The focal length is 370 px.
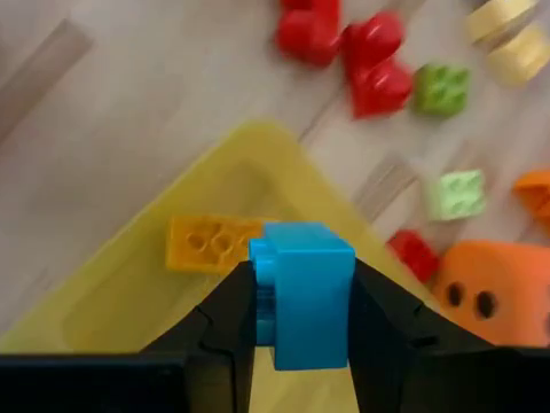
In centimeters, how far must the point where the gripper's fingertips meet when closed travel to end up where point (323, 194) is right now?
16.0

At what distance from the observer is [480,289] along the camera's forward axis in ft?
0.767

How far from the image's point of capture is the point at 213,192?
0.813 feet

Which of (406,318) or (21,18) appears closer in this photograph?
(406,318)

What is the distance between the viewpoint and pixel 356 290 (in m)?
0.087

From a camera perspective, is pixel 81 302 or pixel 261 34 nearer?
pixel 81 302

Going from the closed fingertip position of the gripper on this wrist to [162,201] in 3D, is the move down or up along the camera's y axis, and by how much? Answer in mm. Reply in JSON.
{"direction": "up", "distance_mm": 24}

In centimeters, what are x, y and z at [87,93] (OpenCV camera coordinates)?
(-11.9, -7.2, 23.1)

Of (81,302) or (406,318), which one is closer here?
(406,318)

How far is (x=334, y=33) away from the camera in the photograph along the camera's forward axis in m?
0.233

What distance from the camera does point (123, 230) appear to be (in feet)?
0.770

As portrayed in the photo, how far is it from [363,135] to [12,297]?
256 millimetres

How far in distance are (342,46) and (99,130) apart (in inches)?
6.96

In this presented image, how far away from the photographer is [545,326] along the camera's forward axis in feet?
0.682

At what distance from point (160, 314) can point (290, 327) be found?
0.566 feet

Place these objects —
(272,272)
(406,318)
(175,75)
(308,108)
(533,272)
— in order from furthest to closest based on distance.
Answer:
1. (308,108)
2. (175,75)
3. (533,272)
4. (272,272)
5. (406,318)

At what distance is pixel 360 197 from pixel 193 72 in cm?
14.5

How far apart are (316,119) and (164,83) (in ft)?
0.350

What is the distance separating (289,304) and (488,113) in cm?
28.2

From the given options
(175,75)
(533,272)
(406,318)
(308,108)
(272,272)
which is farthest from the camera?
(308,108)

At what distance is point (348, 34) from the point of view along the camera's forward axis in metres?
0.256

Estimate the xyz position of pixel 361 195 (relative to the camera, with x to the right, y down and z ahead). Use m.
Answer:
(0.062, -0.008, 0.272)

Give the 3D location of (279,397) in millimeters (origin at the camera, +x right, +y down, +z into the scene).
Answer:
(3, 132, 254)

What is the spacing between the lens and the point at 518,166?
302 millimetres

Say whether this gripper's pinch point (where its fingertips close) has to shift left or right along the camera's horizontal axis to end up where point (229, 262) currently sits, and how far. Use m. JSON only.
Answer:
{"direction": "left", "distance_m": 0.033}

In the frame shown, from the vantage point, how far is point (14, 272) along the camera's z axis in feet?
0.721

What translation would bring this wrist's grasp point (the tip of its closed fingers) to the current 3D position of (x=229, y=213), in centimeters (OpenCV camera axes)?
(-3.6, -1.5, 14.0)
